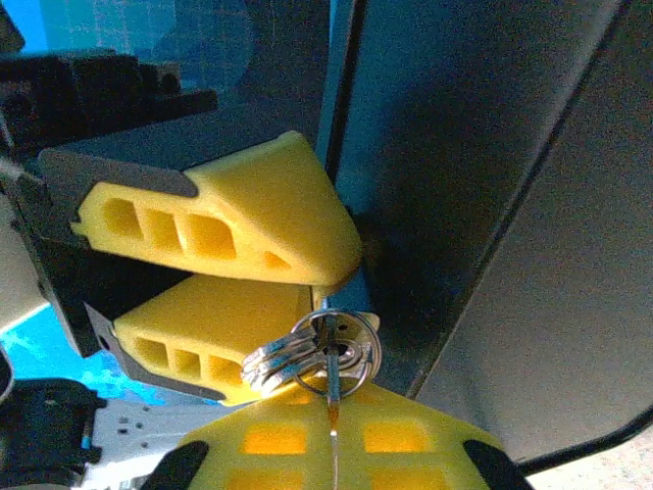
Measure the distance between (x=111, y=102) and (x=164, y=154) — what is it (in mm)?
45

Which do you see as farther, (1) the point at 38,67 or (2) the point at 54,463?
(2) the point at 54,463

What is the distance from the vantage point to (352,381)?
0.274 ft

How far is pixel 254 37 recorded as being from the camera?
2.069ft

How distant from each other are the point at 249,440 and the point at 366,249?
0.058 meters

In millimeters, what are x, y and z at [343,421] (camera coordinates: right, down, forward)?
(3, 30, 69)

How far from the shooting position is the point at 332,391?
0.254 ft

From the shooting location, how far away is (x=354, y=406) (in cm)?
7.4

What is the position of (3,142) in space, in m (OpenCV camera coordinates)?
(-0.084, -0.028, 0.103)

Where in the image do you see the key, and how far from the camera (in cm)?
[329,359], 8.3 cm

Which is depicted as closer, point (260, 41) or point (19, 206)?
point (19, 206)

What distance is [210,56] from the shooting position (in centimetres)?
62.0

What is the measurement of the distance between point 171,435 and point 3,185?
34.2 cm

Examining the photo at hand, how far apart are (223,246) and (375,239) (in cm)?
3.8

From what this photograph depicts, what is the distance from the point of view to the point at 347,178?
11.7cm

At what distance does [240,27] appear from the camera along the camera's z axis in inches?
24.41

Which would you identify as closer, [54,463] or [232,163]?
[232,163]

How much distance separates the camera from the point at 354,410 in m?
0.072
